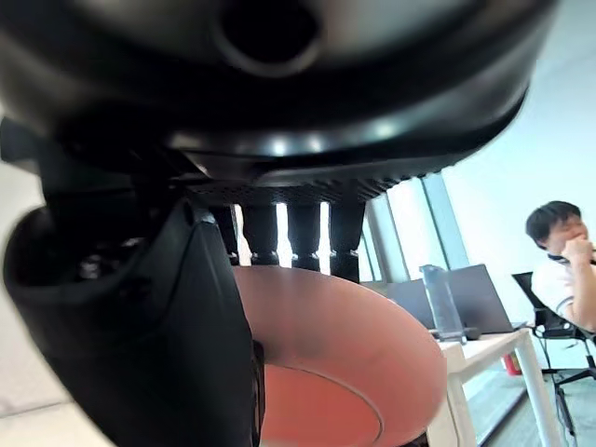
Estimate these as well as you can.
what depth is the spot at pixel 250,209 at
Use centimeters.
Around 10.7 cm
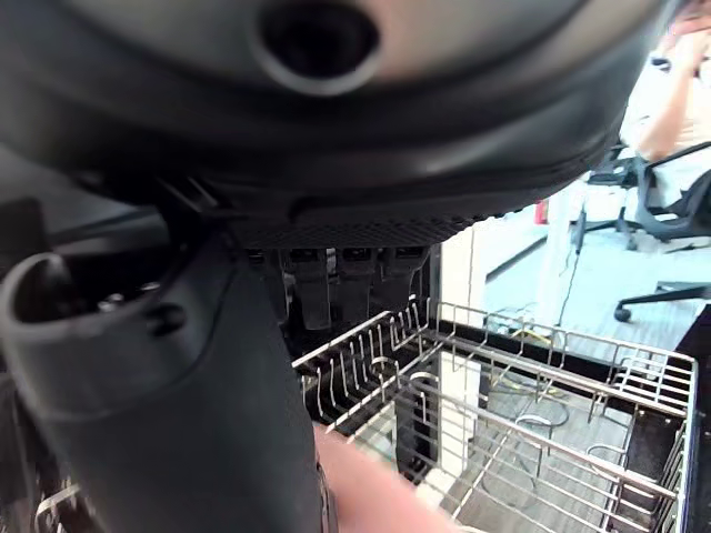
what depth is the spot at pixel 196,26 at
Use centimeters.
Around 3.8 cm
